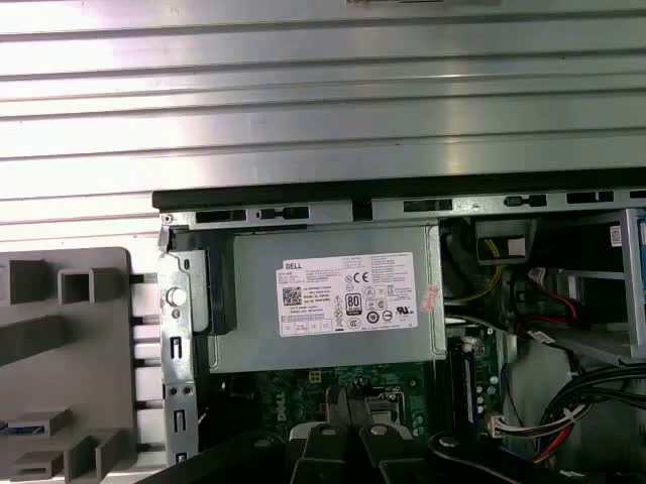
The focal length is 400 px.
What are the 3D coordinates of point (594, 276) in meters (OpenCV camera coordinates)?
(0.179, 0.019, 0.261)

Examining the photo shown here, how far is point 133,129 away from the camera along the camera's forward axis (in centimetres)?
38.1

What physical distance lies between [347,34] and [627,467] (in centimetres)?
47.9

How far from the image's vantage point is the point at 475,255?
0.767 feet

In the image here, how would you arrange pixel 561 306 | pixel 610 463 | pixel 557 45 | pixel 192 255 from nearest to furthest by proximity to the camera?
pixel 192 255
pixel 561 306
pixel 610 463
pixel 557 45

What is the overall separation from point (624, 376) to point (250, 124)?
1.225 ft

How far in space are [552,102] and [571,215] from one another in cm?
17.0

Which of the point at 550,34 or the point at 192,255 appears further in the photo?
the point at 550,34

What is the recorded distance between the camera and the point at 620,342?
0.250 metres

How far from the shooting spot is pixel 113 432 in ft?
1.181

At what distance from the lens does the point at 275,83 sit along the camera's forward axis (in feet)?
1.263

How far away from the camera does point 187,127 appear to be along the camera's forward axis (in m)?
0.382

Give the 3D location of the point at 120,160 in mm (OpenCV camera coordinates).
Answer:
(-192, -83, 379)

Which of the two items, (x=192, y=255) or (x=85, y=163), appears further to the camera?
(x=85, y=163)

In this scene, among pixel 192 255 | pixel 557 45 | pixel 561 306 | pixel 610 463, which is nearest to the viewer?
pixel 192 255

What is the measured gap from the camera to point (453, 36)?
38.9 cm

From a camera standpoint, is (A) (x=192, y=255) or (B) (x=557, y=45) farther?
(B) (x=557, y=45)

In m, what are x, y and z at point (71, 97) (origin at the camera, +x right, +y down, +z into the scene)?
(-0.241, -0.145, 0.380)

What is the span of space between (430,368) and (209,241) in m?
0.246

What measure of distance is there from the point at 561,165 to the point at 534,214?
0.208m

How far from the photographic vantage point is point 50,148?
1.240 ft

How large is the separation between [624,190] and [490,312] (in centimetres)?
17.2

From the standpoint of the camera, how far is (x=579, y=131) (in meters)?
0.388
